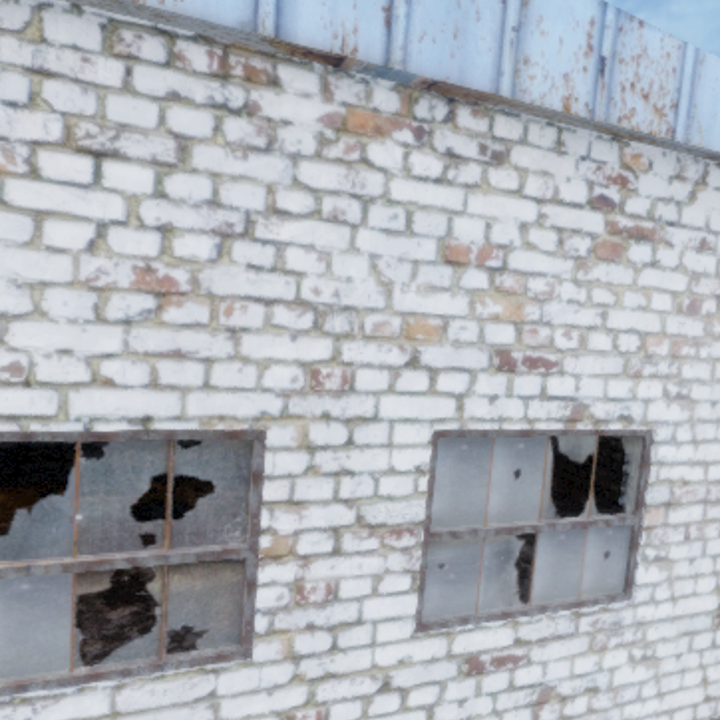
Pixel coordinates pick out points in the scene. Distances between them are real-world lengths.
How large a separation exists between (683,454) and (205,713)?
19.1ft

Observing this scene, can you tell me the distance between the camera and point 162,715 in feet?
18.4

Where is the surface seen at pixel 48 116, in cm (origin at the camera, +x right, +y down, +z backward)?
(-219, -174, -485)

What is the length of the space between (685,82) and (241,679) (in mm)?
7241

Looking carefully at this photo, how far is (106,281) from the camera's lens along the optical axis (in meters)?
5.10

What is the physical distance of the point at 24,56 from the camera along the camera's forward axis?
477cm

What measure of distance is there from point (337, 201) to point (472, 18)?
1.96 meters

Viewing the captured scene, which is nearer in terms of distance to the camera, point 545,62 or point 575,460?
point 545,62

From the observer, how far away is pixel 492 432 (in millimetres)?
6418

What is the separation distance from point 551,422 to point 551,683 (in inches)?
121

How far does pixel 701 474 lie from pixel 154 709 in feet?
21.1

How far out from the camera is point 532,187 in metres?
6.19

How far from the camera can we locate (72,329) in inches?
199

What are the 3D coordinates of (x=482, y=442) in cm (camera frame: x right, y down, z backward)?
(343, 227, -1714)

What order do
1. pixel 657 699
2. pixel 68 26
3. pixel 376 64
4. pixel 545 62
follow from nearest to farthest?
1. pixel 68 26
2. pixel 376 64
3. pixel 545 62
4. pixel 657 699

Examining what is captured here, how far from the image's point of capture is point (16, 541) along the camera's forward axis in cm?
1090

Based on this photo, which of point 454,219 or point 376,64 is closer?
point 376,64

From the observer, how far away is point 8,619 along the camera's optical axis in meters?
8.46

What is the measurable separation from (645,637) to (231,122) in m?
7.31

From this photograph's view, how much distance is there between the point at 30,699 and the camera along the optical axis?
17.3 feet

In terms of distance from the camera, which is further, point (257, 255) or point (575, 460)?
point (575, 460)

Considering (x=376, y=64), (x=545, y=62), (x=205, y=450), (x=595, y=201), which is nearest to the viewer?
(x=376, y=64)

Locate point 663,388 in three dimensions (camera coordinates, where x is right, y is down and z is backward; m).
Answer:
(3.55, 0.34, -7.06)
